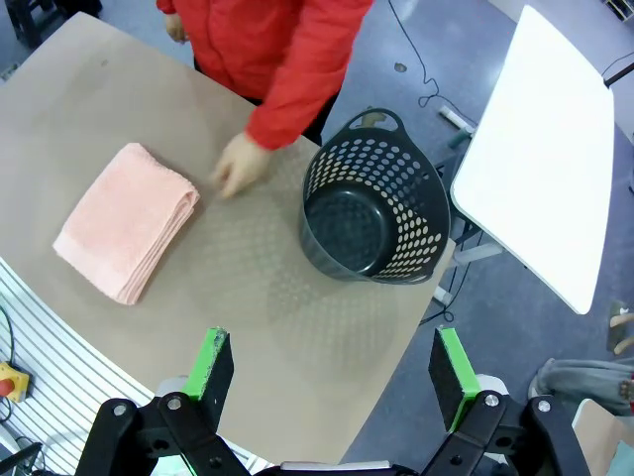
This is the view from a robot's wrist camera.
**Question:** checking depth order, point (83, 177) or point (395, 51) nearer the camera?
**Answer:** Point (83, 177), by the look of it.

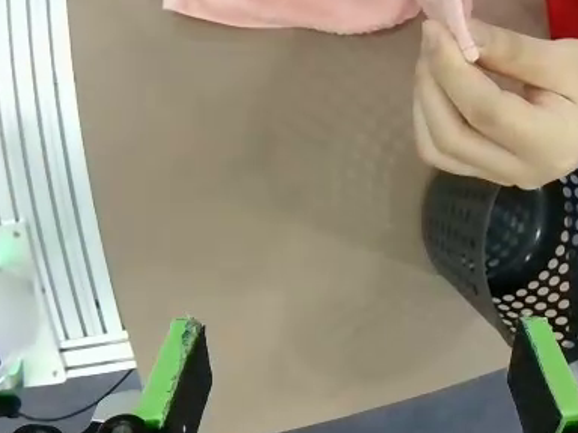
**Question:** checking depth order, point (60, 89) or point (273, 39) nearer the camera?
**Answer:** Point (273, 39), by the look of it.

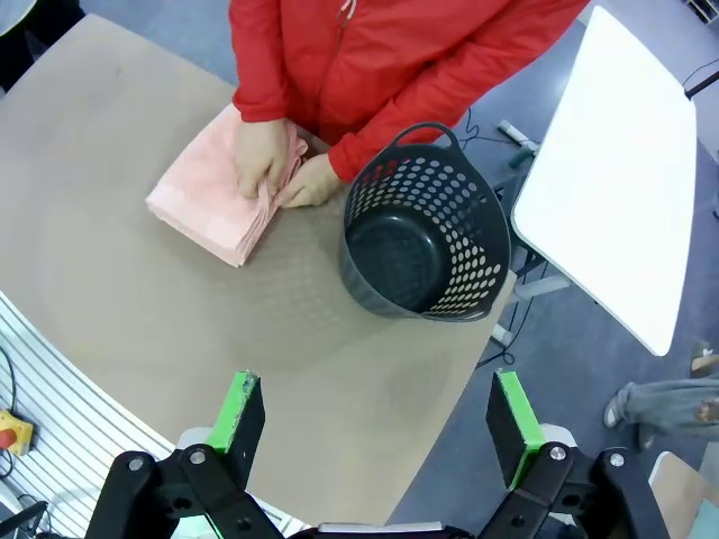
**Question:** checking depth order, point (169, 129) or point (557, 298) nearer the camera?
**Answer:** Point (169, 129), by the look of it.

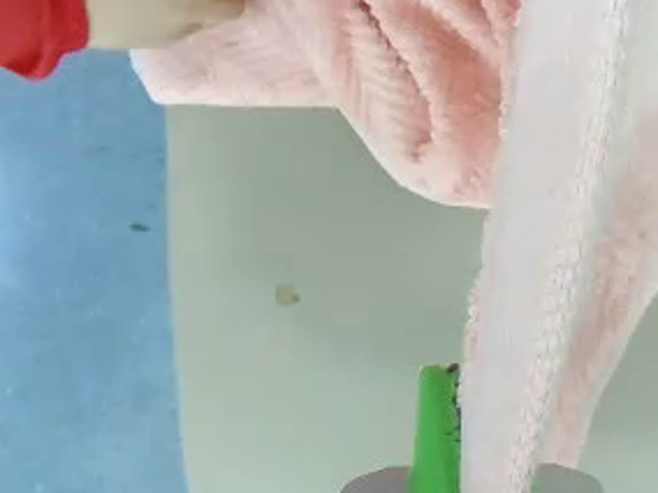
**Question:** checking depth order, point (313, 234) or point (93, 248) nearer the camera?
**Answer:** Point (313, 234), by the look of it.

